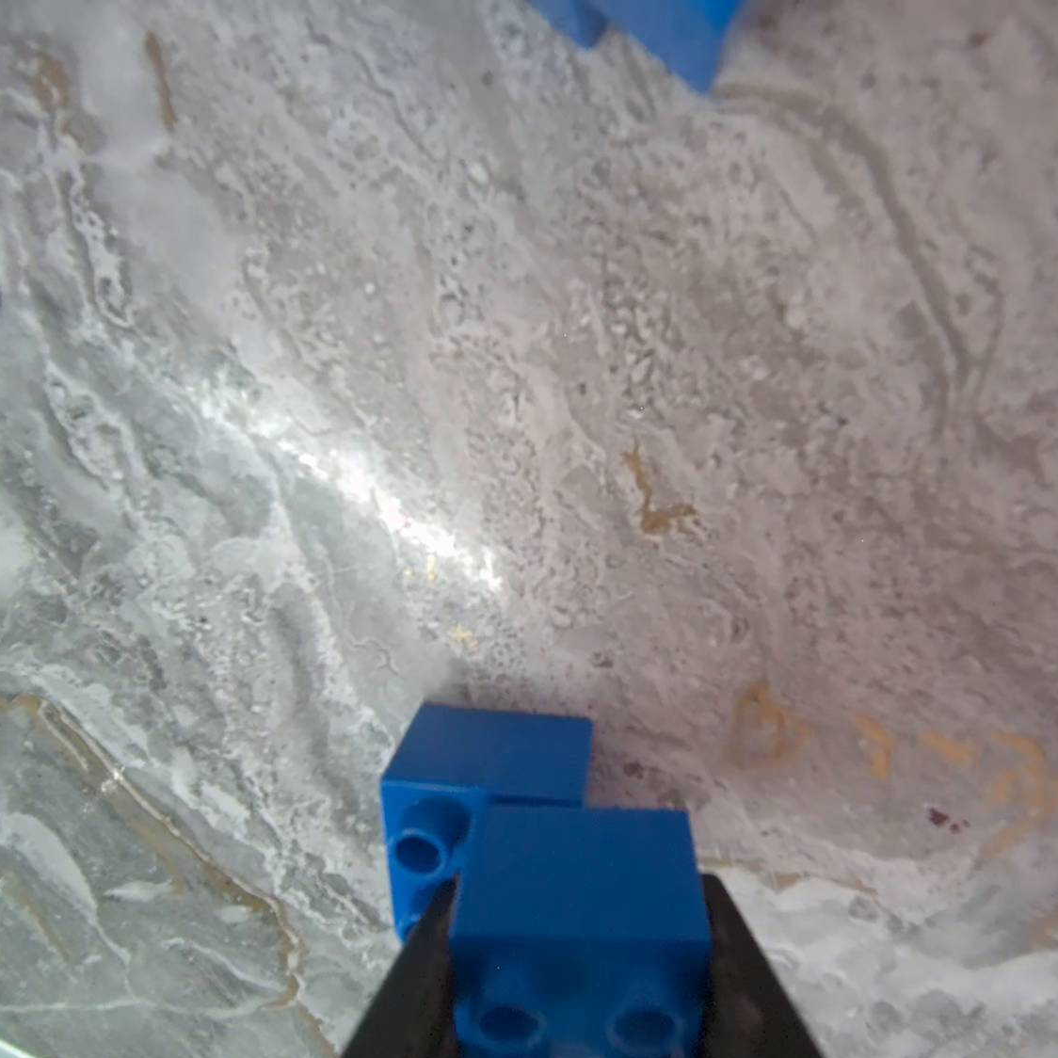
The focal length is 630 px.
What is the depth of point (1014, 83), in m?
0.076
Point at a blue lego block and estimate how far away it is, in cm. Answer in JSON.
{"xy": [579, 927], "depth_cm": 7.2}
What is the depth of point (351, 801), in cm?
12.5
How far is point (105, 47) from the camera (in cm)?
8.5
